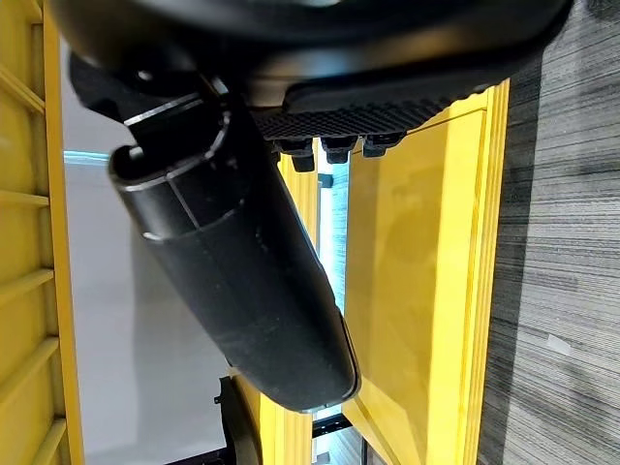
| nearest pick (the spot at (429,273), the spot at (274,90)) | spot at (274,90) |
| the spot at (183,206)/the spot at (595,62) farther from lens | spot at (595,62) |
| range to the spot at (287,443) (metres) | 0.442 |
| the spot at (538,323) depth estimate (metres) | 0.656 |
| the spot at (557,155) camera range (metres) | 0.620 |
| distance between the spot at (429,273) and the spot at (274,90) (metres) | 0.683 |
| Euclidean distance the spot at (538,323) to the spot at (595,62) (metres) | 0.538 |
